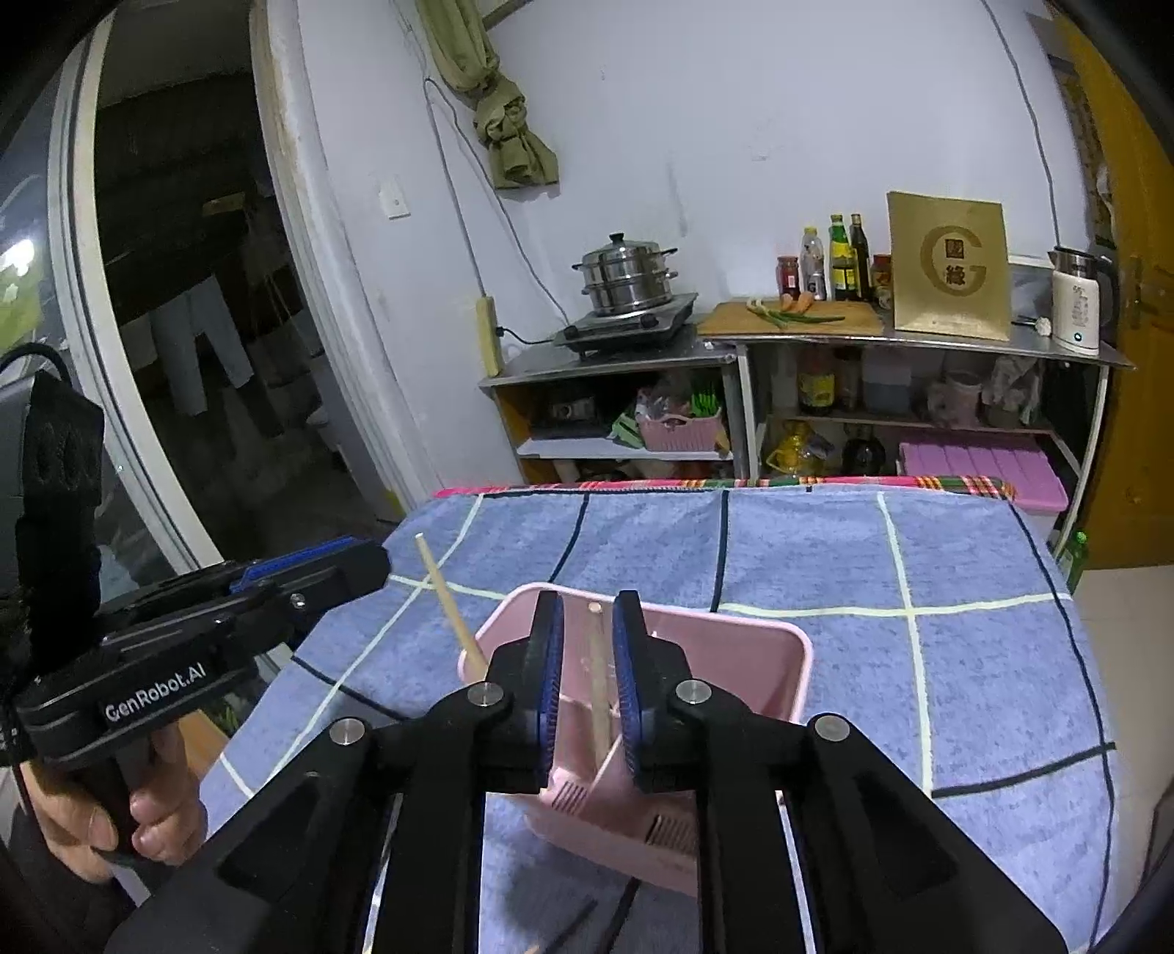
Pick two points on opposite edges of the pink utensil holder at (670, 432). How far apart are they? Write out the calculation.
Real span ≈ 21.4 cm
Opposite edges: (641, 435), (721, 431)
Span in pixels = √((721 - 641)² + (435 - 431)²) = 80 px
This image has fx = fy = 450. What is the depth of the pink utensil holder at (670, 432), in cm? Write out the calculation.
Distance from the camera = focal length · real span / span in pixels = 450 · 21.4 / 80 = 120.4 cm
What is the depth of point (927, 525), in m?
0.341
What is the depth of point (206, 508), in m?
2.345
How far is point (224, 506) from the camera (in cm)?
249.0
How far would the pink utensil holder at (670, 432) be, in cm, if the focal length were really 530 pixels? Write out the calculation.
Distance from the camera = focal length · real span / span in pixels = 530 · 21.4 / 80 = 141.8 cm
